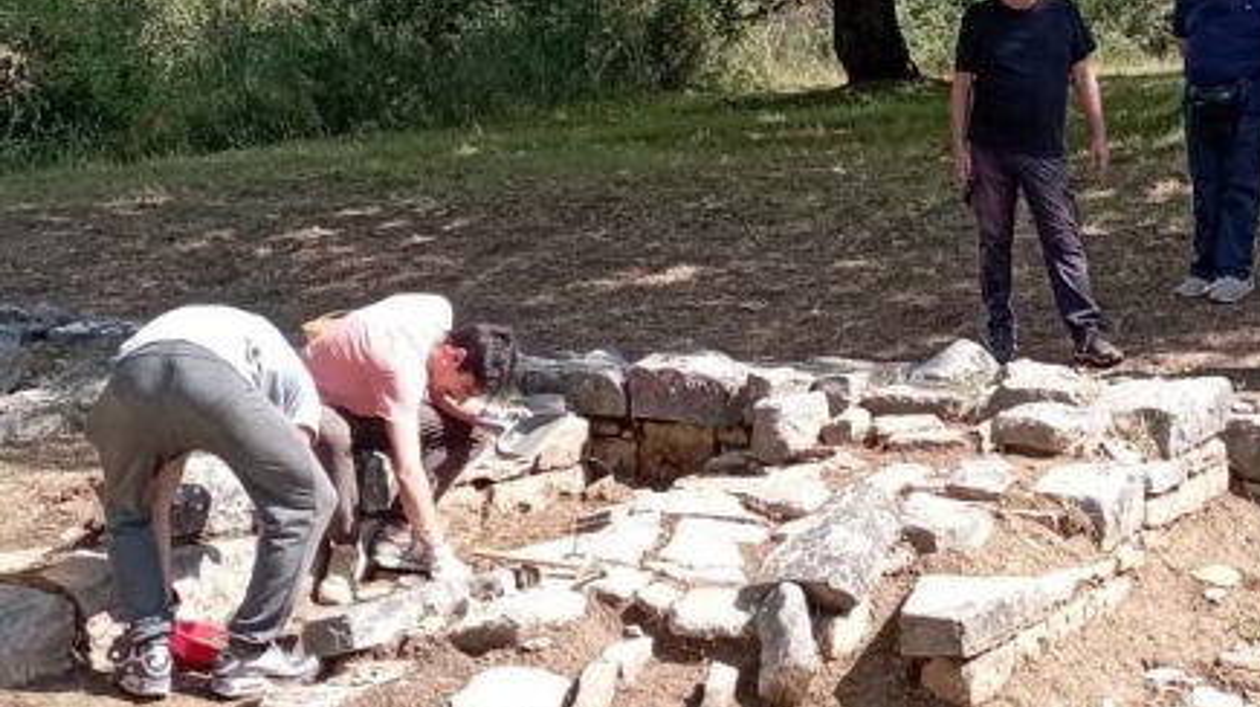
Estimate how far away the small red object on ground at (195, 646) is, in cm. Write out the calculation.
Opposite edges: (170, 645), (226, 645)
True span ≈ 15.7 cm
Span in pixels = 226 − 170 = 56 px
Focal length ≈ 1810 px
Distance from the camera = focal length × true span ÷ span in pixels = 1810 × 15.7 ÷ 56 = 507.4 cm
